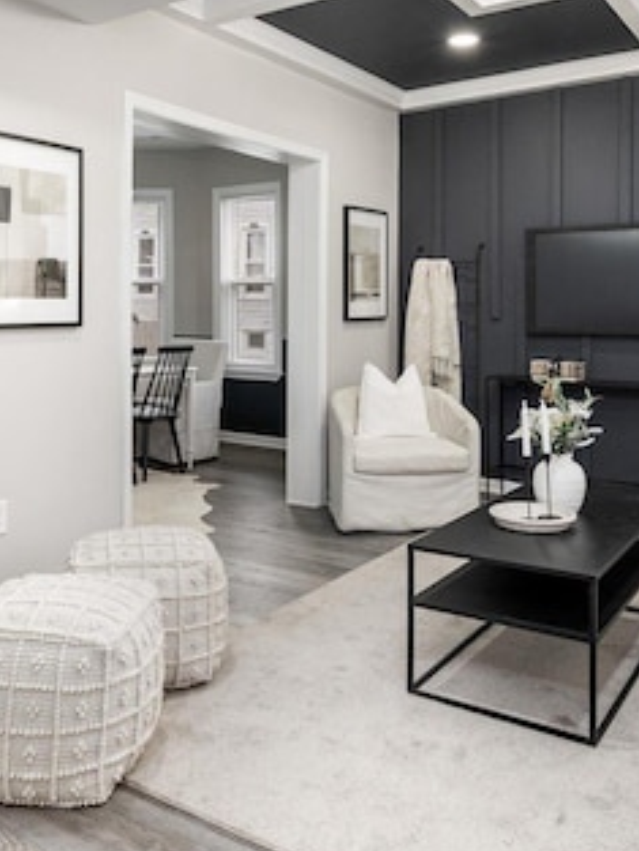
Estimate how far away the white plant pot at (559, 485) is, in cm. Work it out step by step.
Opposite edges: (566, 453), (566, 517)
Actual size: about 23.9 cm
Size in pixels = 517 - 453 = 64 px
Focal length: about 850 px
Distance = focal length * actual size / size in pixels = 850 * 23.9 / 64 = 317.4 cm
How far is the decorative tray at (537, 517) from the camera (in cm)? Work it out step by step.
Opposite edges: (487, 511), (574, 524)
Actual size: about 31.7 cm
Size in pixels = sqrt((574 - 487)^2 + (524 - 511)^2) = 88 px
Distance = focal length * actual size / size in pixels = 850 * 31.7 / 88 = 306.2 cm
